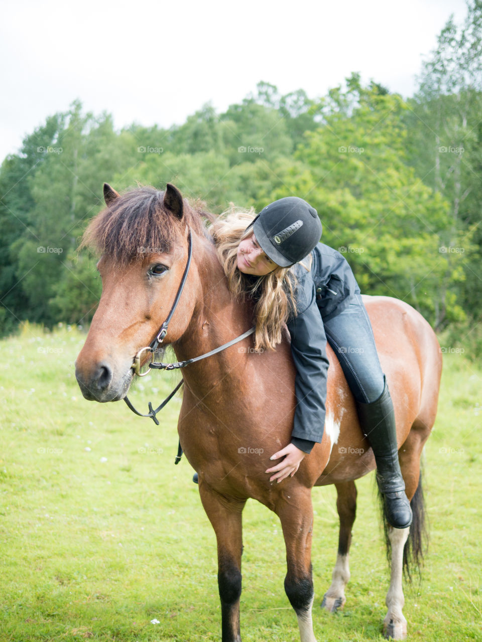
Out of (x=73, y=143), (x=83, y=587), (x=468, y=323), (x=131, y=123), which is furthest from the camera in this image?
(x=131, y=123)

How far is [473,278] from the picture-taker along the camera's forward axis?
18.3 meters

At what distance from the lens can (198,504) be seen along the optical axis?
575cm

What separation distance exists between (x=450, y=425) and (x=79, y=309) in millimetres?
21268

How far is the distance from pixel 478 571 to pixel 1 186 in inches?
1115

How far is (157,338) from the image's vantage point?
2.10 meters

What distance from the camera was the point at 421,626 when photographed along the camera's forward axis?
146 inches

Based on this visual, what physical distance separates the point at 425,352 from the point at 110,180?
2444 centimetres

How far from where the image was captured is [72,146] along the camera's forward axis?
2619cm

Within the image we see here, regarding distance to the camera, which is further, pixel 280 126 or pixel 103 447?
pixel 280 126

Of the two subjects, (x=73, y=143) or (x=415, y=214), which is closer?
(x=415, y=214)

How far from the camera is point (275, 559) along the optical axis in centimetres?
464

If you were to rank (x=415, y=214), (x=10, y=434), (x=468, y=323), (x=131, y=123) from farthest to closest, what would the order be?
(x=131, y=123)
(x=415, y=214)
(x=468, y=323)
(x=10, y=434)

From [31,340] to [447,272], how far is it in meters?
15.5

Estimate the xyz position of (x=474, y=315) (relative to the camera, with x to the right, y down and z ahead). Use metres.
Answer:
(8.96, -0.20, 18.38)

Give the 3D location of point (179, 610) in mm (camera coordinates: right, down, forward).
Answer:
(-486, 2308, 3814)

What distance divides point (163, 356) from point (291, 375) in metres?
0.75

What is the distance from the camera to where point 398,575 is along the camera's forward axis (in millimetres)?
3816

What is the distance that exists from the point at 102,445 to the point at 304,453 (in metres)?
5.15

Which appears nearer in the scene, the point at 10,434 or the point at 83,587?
the point at 83,587

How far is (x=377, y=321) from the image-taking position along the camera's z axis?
153 inches

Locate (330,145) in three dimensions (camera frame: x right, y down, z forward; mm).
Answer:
(4144, -8160, 22281)

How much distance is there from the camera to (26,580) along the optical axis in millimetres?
3988
